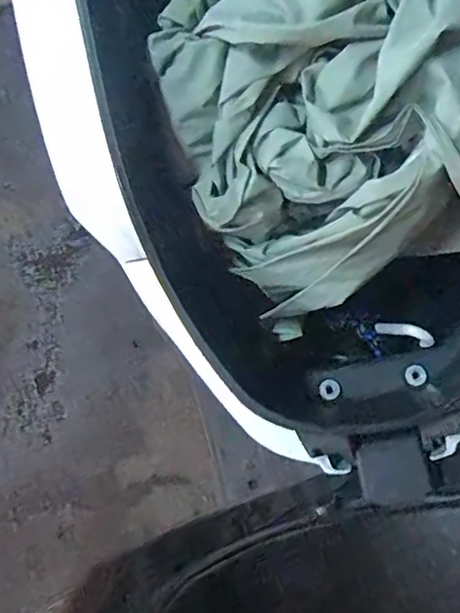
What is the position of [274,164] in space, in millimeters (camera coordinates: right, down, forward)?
(31, -99, 374)

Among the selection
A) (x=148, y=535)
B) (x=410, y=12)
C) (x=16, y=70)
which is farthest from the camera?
(x=16, y=70)

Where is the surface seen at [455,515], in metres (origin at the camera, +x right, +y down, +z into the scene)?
(0.147, 0.134, 0.369)

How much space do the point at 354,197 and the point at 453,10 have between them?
13.4 centimetres

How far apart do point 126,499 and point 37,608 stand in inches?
9.17

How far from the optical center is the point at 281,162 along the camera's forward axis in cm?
37.3

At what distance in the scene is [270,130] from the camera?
1.213 ft

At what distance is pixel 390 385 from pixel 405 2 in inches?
12.64

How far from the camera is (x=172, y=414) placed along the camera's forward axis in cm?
104.2

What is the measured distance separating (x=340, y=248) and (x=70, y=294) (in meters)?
0.82

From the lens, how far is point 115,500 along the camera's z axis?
3.415ft

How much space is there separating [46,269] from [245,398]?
807 mm

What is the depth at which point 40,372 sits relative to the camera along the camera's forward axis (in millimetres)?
1103

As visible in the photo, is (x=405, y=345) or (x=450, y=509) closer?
(x=450, y=509)

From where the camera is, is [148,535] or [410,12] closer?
[410,12]

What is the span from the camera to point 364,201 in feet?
1.22

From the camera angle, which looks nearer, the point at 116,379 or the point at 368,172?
the point at 368,172

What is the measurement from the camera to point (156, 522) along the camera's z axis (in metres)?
1.01

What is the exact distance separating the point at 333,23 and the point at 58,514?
99.0 cm

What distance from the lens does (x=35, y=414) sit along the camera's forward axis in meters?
1.10

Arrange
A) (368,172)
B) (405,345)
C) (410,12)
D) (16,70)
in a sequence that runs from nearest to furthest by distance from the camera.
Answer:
(410,12) → (368,172) → (405,345) → (16,70)

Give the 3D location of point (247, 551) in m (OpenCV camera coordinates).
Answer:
(0.013, 0.147, 0.363)

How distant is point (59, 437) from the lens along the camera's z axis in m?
1.08
